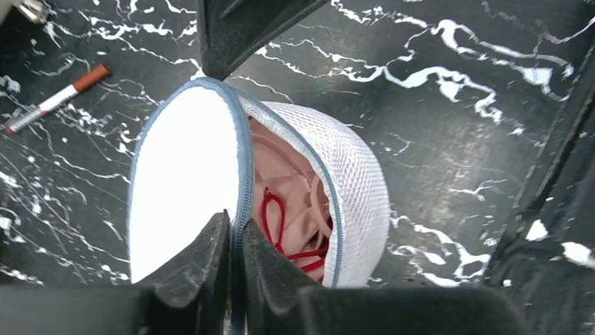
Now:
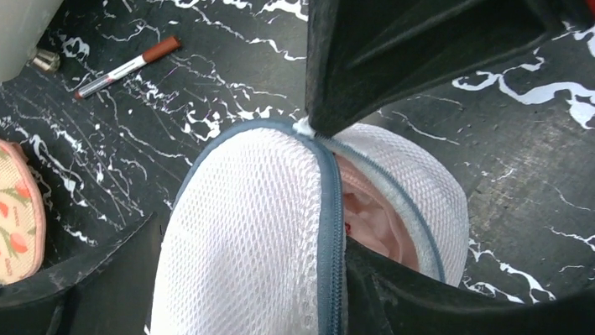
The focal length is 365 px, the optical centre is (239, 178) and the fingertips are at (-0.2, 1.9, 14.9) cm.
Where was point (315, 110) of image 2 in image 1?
[204, 55]
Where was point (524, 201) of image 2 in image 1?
[422, 167]
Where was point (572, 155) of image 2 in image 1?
[449, 124]
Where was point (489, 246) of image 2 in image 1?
[403, 212]
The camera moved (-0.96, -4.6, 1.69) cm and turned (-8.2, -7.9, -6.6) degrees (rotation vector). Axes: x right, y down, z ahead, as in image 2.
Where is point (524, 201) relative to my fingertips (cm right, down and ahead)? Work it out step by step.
Same point in image 1: (422, 167)
Lens distortion: small
Without the rotation = (422, 167) rotated by (8.2, 7.9, 6.6) degrees = (496, 137)
Disparity in y = 137 − 201 = -64 px
Pixels from centre = 137 − 178 = -41 px
Depth = (focal length × move down − pixels from centre × move ahead) ÷ disparity = (365 × (-4.6) − (-41) × 1.69) ÷ (-64) = (-1679 − (-69.29)) ÷ (-64) = -1609.71 ÷ (-64) = 25.2 cm
Right of the camera ≈ 20.1 cm
Down from the camera ≈ 1.6 cm
Offset = (right, down, depth) − fingertips = (20.1, 1.6, 25.2) − (-0.2, 1.9, 14.9) = (20.3, -0.3, 10.3) cm
If I closed now, would that point be between the fingertips? no
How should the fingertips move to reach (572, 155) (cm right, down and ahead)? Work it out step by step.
Same point in image 1: (449, 124)
Lens distortion: small
Without the rotation = (449, 124) rotated by (8.2, 7.9, 6.6) degrees = (539, 92)
Disparity in y = 92 − 155 = -63 px
Pixels from centre = 92 − 178 = -86 px
Depth = (focal length × move down − pixels from centre × move ahead) ÷ disparity = (365 × (-4.6) − (-86) × 1.69) ÷ (-63) = (-1679 − (-145.34)) ÷ (-63) = -1533.66 ÷ (-63) = 24.3 cm
Right of the camera ≈ 22.6 cm
Down from the camera ≈ -1.5 cm
Offset = (right, down, depth) − fingertips = (22.6, -1.5, 24.3) − (-0.2, 1.9, 14.9) = (22.8, -3.4, 9.4) cm
If I closed now, would that point be between the fingertips? no
